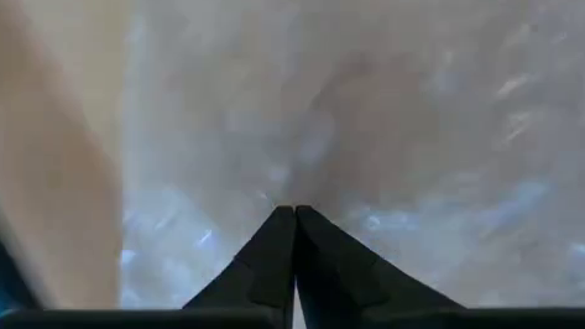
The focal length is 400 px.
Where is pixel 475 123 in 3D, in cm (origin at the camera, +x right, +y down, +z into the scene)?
(4.4, -1.0, 10.2)

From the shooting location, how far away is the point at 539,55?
9.6cm

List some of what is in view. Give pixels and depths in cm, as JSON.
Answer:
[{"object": "bubble wrap", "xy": [385, 81], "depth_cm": 10.2}]

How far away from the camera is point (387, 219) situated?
0.366 feet

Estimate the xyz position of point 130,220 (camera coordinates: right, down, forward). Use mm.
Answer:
(-52, 18, 125)

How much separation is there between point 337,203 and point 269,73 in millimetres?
40

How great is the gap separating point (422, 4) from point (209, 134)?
0.209ft

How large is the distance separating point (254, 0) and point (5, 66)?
0.082 m

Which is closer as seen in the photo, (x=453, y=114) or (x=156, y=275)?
(x=453, y=114)

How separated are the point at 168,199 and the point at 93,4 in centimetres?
6.0

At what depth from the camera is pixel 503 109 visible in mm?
100

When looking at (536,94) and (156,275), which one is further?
(156,275)

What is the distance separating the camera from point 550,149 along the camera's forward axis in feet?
0.331

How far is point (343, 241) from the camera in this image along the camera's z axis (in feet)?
0.271

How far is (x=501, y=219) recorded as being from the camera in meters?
0.107

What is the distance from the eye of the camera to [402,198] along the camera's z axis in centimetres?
10.9

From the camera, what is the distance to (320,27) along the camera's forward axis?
0.332 ft
